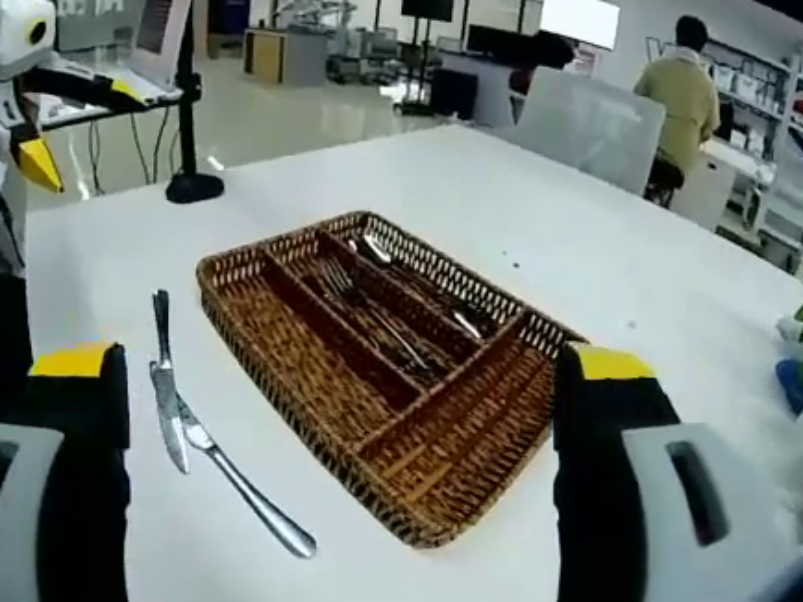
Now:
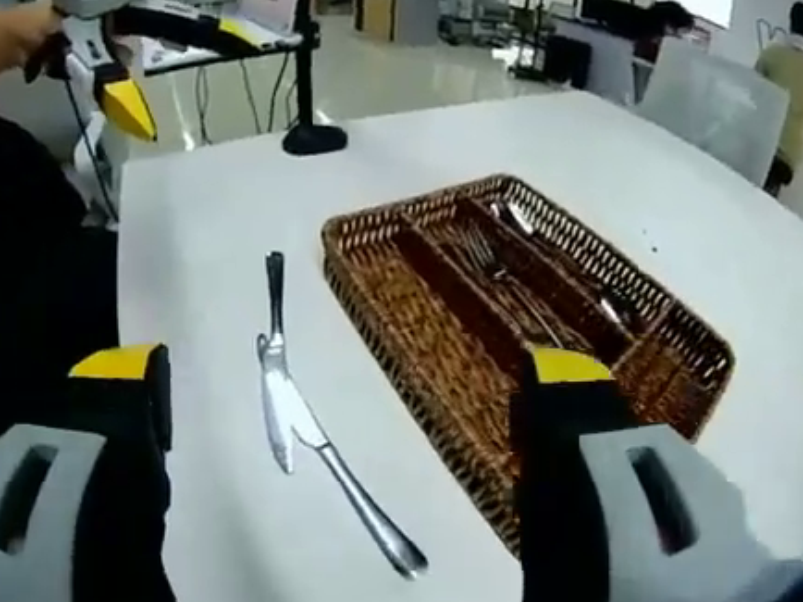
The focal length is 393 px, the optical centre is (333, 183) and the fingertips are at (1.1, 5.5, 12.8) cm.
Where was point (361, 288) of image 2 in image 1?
[231, 316]
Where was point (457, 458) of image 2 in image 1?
[325, 452]
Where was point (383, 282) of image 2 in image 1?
[253, 311]
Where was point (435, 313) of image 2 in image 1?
[300, 336]
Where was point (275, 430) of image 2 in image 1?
[171, 437]
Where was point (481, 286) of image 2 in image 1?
[338, 309]
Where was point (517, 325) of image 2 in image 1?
[373, 340]
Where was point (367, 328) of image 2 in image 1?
[239, 350]
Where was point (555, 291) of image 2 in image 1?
[409, 309]
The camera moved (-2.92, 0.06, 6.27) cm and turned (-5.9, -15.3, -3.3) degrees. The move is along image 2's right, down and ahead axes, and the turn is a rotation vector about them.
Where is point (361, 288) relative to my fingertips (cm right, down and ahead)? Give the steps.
In image 1: (231, 316)
Lens distortion: too large to triangulate
Depth: about 29.5 cm
Right of the camera: about 2.1 cm
Down from the camera: about 8.1 cm
From the fingertips = (right, down, depth) - fingertips = (2.1, 8.1, 29.5) - (1.1, 5.5, 12.8) = (1.0, 2.6, 16.7) cm
Between the fingers? no
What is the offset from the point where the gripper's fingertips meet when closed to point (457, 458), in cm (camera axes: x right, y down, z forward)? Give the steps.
In image 1: (325, 452)
Lens distortion: too large to triangulate
Depth: about 19.5 cm
Right of the camera: about 7.9 cm
Down from the camera: about 17.5 cm
From the fingertips = (right, down, depth) - fingertips = (7.9, 17.5, 19.5) - (1.1, 5.5, 12.8) = (6.8, 12.0, 6.7) cm
Between the fingers? no
